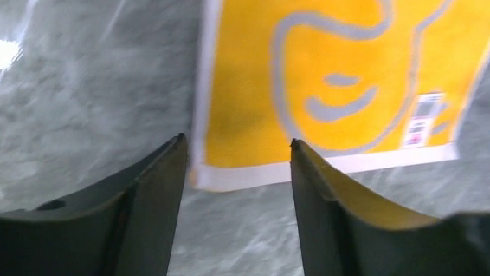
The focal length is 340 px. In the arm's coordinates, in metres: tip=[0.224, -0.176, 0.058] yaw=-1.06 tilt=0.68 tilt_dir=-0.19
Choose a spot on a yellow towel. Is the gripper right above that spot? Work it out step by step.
Yellow towel: pixel (357, 9)
Spot straight below the gripper: (202, 108)
Gap right in the image ≈ 0.095 m
Gap up in the image ≈ 0.050 m
Image right, in the arm's axes = (cos(yaw), sin(yaw)) = (cos(-1.06), sin(-1.06)) = (0.489, -0.872)
Image up, in the arm's axes = (-sin(yaw), cos(yaw)) = (0.872, 0.489)
Move = gap right × image right + gap up × image up = 0.095 × (0.489, -0.872) + 0.050 × (0.872, 0.489) = (0.090, -0.058) m
Goal = tip + move = (0.224, -0.176) + (0.090, -0.058) = (0.314, -0.234) m
Distance to move = √(0.090² + (-0.058)²) = 0.107 m
Lined up (within 0.02 m)? 0.107 ≥ 0.02, so no
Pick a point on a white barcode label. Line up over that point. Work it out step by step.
White barcode label: pixel (427, 106)
Spot straight below the gripper: (202, 108)
Gap right in the image ≈ 0.181 m
Gap up in the image ≈ -0.027 m
Image right, in the arm's axes = (cos(yaw), sin(yaw)) = (cos(-1.06), sin(-1.06)) = (0.489, -0.872)
Image up, in the arm's axes = (-sin(yaw), cos(yaw)) = (0.872, 0.489)
Move = gap right × image right + gap up × image up = 0.181 × (0.489, -0.872) + (-0.027) × (0.872, 0.489) = (0.065, -0.171) m
Goal = tip + move = (0.224, -0.176) + (0.065, -0.171) = (0.289, -0.347) m
Distance to move = √(0.065² + (-0.171)²) = 0.183 m
Lined up to begin with (within 0.02 m)? 0.183 ≥ 0.02, so no
